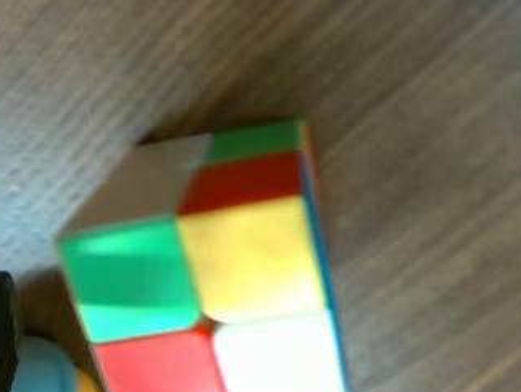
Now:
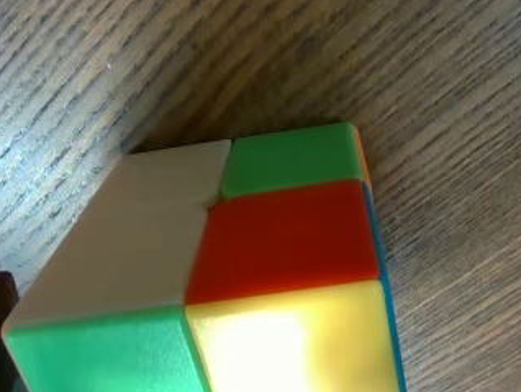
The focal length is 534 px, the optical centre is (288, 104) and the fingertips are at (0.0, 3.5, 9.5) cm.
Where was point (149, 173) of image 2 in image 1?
[152, 154]
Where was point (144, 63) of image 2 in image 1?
[147, 76]
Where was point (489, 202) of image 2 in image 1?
[411, 183]
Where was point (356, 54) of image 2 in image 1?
[303, 70]
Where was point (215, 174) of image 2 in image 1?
[201, 153]
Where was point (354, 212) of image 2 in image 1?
[292, 164]
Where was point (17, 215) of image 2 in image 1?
[45, 197]
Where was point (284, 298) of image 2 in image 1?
[241, 209]
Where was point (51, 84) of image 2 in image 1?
[78, 94]
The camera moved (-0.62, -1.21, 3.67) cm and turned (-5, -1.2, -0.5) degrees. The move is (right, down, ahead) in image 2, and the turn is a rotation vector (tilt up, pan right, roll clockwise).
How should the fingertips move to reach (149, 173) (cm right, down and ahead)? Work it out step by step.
Match in image 1: (152, 154)
Lens distortion: small
Without the rotation = (152, 154) rotated by (5, 1.2, 0.5) degrees = (164, 106)
Parallax in y = 106 - 173 = -67 px
Pixels from centre = 106 - 104 = 2 px
Depth = (focal length * move down - pixels from centre * move ahead) / parallax = (534 * (-1.21) - 2 * 3.67) / (-67) = (-646.14 - 7.34) / (-67) = -653.48 / (-67) = 9.8 cm
Right of the camera = (x - centre x) * depth / focal length = (149 - 288) * 9.8 / 534 = -2.6 cm
Down from the camera = (y - centre y) * depth / focal length = (173 - 104) * 9.8 / 534 = 1.3 cm
From the fingertips = (right, down, depth) - fingertips = (-2.6, 1.3, 9.8) - (0.0, 3.5, 9.5) = (-2.6, -2.2, 0.3) cm
Between the fingers? no
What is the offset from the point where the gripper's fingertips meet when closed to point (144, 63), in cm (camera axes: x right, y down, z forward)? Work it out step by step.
Match in image 1: (147, 76)
Lens distortion: small
Without the rotation = (147, 76) rotated by (5, 1.2, 0.5) degrees = (158, 28)
Parallax in y = 28 - 63 = -35 px
Pixels from centre = 28 - 104 = -76 px
Depth = (focal length * move down - pixels from centre * move ahead) / parallax = (534 * (-1.21) - (-76) * 3.67) / (-35) = (-646.14 - (-278.92)) / (-35) = -367.22 / (-35) = 10.5 cm
Right of the camera = (x - centre x) * depth / focal length = (144 - 288) * 10.5 / 534 = -2.8 cm
Down from the camera = (y - centre y) * depth / focal length = (63 - 104) * 10.5 / 534 = -0.8 cm
From the fingertips = (right, down, depth) - fingertips = (-2.8, -0.8, 10.5) - (0.0, 3.5, 9.5) = (-2.8, -4.3, 1.0) cm
Between the fingers? no
